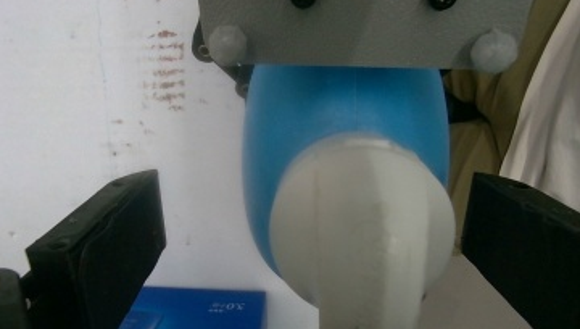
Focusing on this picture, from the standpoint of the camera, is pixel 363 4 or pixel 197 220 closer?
pixel 363 4

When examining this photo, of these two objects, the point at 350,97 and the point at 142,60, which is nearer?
the point at 350,97

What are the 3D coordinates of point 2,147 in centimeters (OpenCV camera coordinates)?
(-28.7, -1.7, 33.6)

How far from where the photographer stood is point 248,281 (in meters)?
0.37

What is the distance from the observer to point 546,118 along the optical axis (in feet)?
1.28

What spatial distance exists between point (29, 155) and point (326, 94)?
371 millimetres

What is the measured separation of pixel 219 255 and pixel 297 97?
306 mm

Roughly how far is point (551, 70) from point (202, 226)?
41.2cm

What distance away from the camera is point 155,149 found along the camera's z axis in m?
0.34

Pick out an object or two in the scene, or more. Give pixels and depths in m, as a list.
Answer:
- blue bottle (347, 115): 0.081 m

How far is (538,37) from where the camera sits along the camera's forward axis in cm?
39.2

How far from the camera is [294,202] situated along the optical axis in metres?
0.07

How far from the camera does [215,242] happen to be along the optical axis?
0.36 m

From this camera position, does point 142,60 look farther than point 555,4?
No

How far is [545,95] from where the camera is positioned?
1.293 feet

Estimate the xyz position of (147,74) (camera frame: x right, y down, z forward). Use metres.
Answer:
(-0.133, -0.083, 0.319)

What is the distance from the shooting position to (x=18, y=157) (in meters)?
0.34
